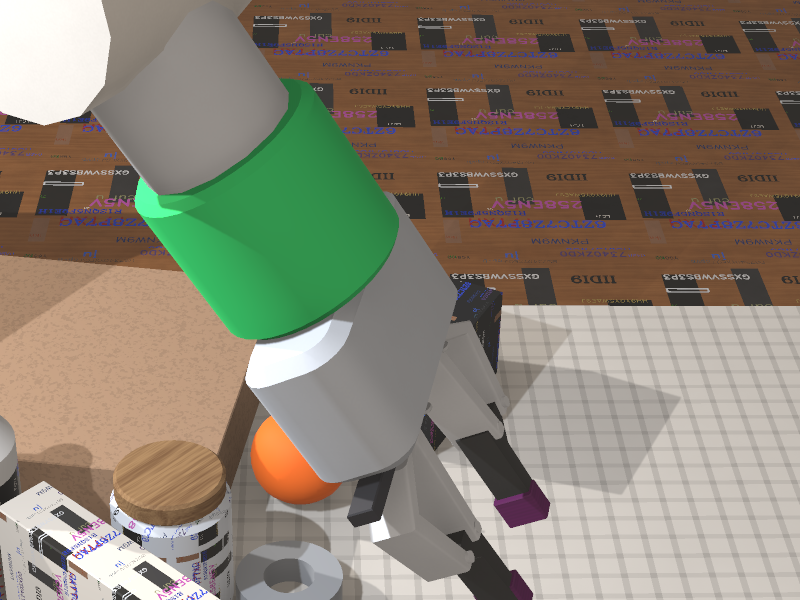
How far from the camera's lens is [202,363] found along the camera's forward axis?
1.194 meters

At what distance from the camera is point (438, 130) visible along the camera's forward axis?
9.953ft

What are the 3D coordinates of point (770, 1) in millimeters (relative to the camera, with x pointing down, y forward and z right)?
(-616, 3573, 765)

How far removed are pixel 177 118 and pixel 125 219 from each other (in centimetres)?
222.8

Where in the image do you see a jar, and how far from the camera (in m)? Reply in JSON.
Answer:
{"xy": [178, 510], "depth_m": 0.996}

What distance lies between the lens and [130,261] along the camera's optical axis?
2633mm

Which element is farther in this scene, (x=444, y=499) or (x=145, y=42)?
(x=444, y=499)

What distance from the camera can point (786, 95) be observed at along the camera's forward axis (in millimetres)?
3196

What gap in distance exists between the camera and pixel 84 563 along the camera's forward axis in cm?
95.8

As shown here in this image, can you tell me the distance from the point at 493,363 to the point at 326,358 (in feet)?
2.360

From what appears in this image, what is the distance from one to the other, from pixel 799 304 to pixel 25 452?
1704 millimetres

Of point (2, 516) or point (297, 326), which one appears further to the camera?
point (2, 516)

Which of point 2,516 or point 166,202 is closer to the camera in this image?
point 166,202

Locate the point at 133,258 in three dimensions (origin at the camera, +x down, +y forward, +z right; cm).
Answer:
(-6.3, 264.0, -40.7)

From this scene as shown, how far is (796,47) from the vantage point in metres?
3.381

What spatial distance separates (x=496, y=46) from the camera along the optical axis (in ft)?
10.966

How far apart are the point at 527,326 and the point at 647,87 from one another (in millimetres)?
1940

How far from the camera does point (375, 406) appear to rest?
577 millimetres
